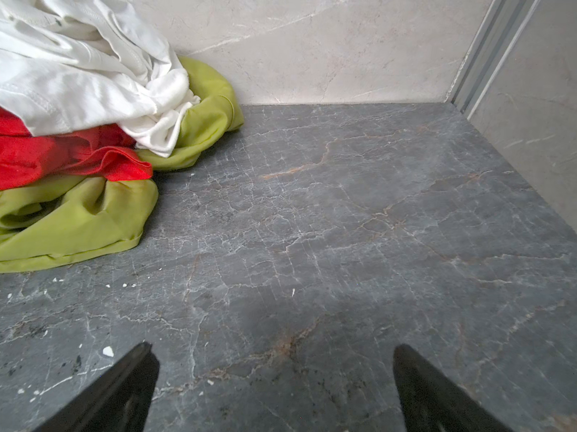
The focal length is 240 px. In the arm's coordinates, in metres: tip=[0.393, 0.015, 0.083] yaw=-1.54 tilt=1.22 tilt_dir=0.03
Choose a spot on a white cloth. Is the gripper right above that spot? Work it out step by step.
White cloth: pixel (66, 62)
Spot straight below the gripper: (273, 391)
Offset right in the picture ≈ -0.162 m
Offset up in the picture ≈ 0.190 m
Picture right, in the arm's axes = (cos(yaw), sin(yaw)) = (cos(-1.54), sin(-1.54)) = (0.031, -1.000)
Picture up, in the arm's axes = (-sin(yaw), cos(yaw)) = (1.000, 0.031)
Move = offset right × picture right + offset up × picture up = -0.162 × (0.031, -1.000) + 0.190 × (1.000, 0.031) = (0.185, 0.168) m
Target = tip + move = (0.393, 0.015) + (0.185, 0.168) = (0.578, 0.183) m
Distance to move = √(0.185² + 0.168²) = 0.250 m
Lined up (within 0.02 m)? 0.250 ≥ 0.02, so no
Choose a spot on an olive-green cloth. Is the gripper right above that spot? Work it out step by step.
Olive-green cloth: pixel (62, 221)
Spot straight below the gripper: (273, 391)
Offset right in the picture ≈ -0.159 m
Offset up in the picture ≈ 0.096 m
Picture right, in the arm's axes = (cos(yaw), sin(yaw)) = (cos(-1.54), sin(-1.54)) = (0.031, -1.000)
Picture up, in the arm's axes = (-sin(yaw), cos(yaw)) = (1.000, 0.031)
Move = offset right × picture right + offset up × picture up = -0.159 × (0.031, -1.000) + 0.096 × (1.000, 0.031) = (0.091, 0.162) m
Target = tip + move = (0.393, 0.015) + (0.091, 0.162) = (0.484, 0.177) m
Distance to move = √(0.091² + 0.162²) = 0.186 m
Lined up (within 0.02 m)? 0.186 ≥ 0.02, so no
